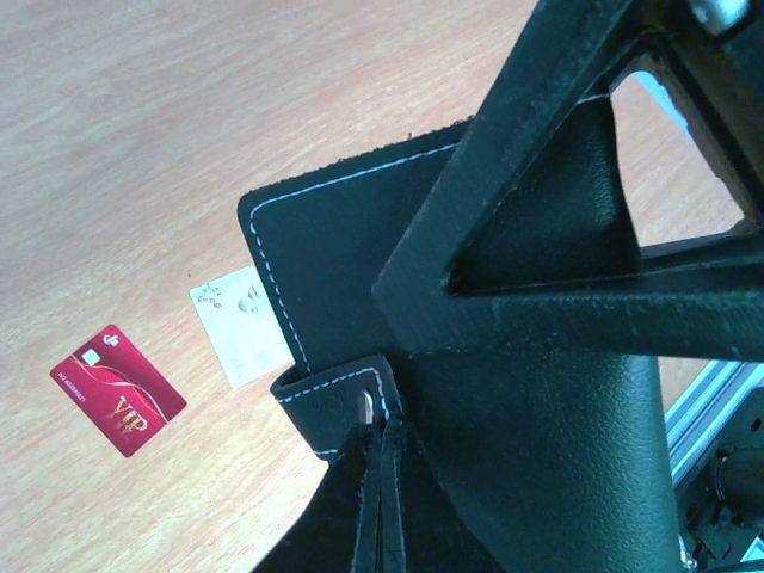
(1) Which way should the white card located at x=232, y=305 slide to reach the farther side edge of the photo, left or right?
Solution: right
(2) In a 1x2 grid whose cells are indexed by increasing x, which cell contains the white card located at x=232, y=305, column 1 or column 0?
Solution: column 0
